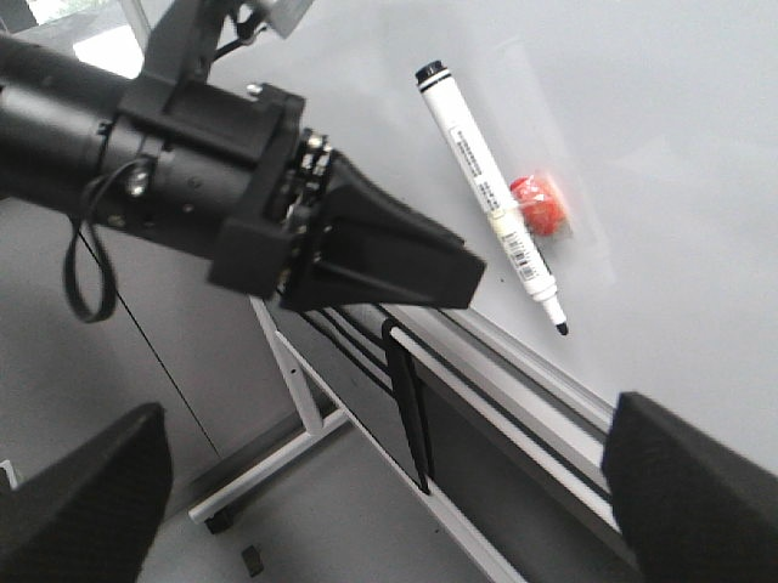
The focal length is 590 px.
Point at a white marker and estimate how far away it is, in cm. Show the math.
Pixel: (439, 88)
Endpoints: (427, 66), (567, 333)
Size in the image = √((567 − 427)² + (333 − 66)²) = 301 px
True size ≈ 13.7 cm
Depth = focal length × true size / size in the image = 590 × 13.7 / 301 = 26.9 cm
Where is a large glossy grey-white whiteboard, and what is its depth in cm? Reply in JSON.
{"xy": [644, 102], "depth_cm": 21.1}
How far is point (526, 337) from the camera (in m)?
0.35
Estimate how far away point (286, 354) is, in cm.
114.2
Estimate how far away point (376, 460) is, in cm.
132.1
